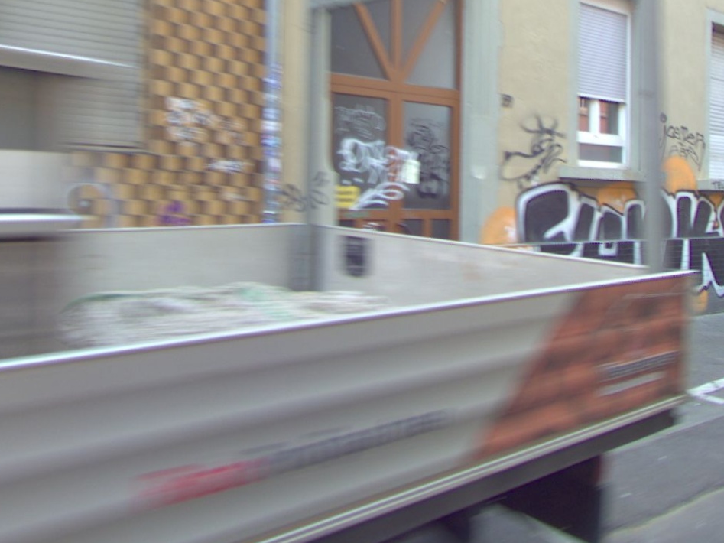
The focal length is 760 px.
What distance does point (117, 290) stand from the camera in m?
3.35

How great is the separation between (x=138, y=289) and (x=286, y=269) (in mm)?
804

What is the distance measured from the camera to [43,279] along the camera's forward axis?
316cm

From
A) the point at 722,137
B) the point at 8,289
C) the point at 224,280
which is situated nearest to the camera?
the point at 8,289

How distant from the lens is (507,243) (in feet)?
9.99

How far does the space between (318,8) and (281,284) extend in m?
1.36

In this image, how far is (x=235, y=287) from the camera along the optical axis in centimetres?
378

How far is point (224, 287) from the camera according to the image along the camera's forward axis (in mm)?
3722

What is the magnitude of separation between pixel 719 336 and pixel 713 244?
2.27 metres

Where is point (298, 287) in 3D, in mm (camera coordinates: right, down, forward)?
(-341, 69, 3960)

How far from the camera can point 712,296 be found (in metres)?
9.99

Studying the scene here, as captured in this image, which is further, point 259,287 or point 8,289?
point 259,287

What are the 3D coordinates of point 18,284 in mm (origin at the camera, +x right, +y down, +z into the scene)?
(-1419, 46, 3101)

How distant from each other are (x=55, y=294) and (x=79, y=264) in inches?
5.9

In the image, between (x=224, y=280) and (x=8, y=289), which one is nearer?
(x=8, y=289)

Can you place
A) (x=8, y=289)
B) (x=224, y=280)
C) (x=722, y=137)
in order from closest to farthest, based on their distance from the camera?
(x=8, y=289) < (x=224, y=280) < (x=722, y=137)

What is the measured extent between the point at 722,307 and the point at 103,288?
8.97 meters

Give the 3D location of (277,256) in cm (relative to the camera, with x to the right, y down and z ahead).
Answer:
(-44, -8, 390)

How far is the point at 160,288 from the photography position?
348cm

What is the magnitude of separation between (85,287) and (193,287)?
53cm

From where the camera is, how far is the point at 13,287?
309cm

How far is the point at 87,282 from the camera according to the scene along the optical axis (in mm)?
3295
